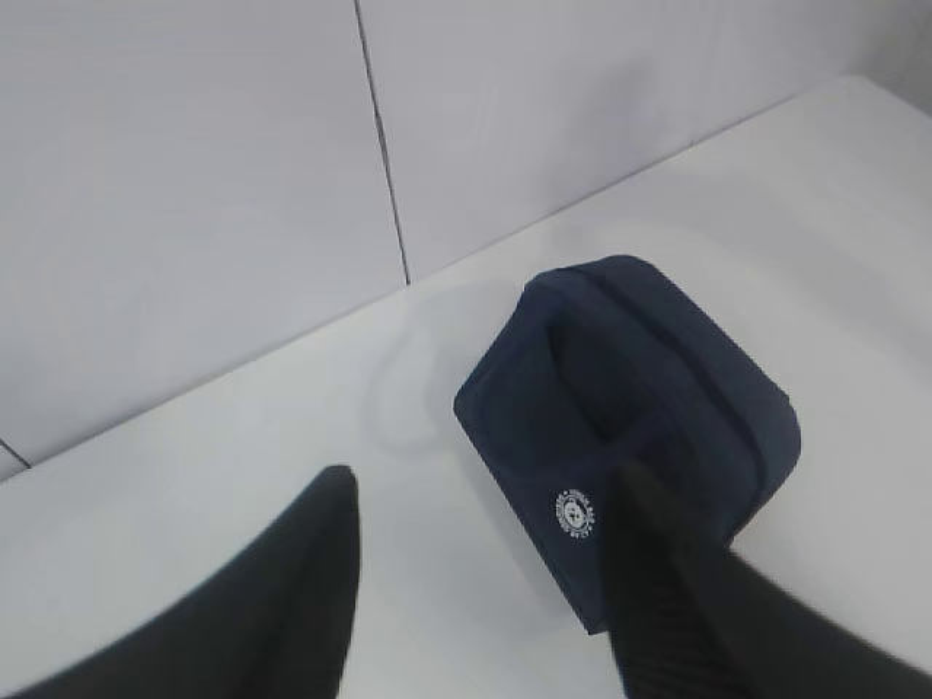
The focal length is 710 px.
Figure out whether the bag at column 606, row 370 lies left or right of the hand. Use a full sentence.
To grasp the bag at column 606, row 370, the jaws have to slide right.
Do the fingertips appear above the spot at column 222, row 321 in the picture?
No.
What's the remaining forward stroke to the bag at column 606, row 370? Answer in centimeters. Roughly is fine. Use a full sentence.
Looking down the gripper's axis, the fingertips are behind the bag at column 606, row 370 by 32 cm.
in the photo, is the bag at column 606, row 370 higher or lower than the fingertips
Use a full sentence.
The bag at column 606, row 370 is higher in the photo.
